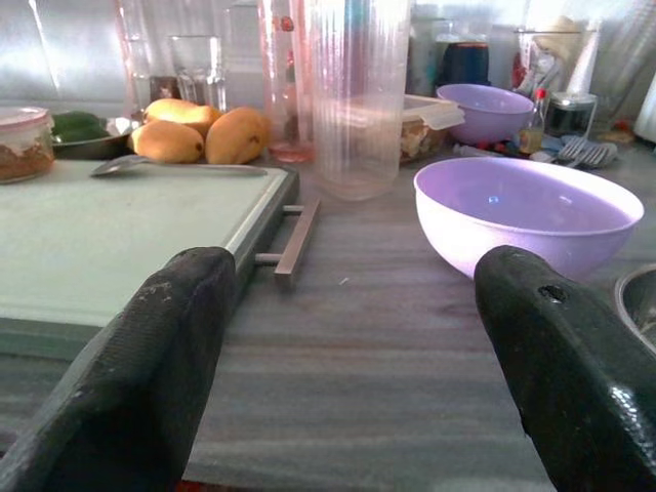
**hey which is further back, the bowl near [528, 210] or the point at [92, 298]**
The bowl near [528, 210].

**hey which is further back, the point at [473, 451] or the point at [345, 320]**
The point at [345, 320].

**hey which is further back, the point at [139, 111] or the point at [303, 236]**
The point at [139, 111].

**hey which is further back, the point at [432, 314] or the point at [366, 165]**
The point at [366, 165].

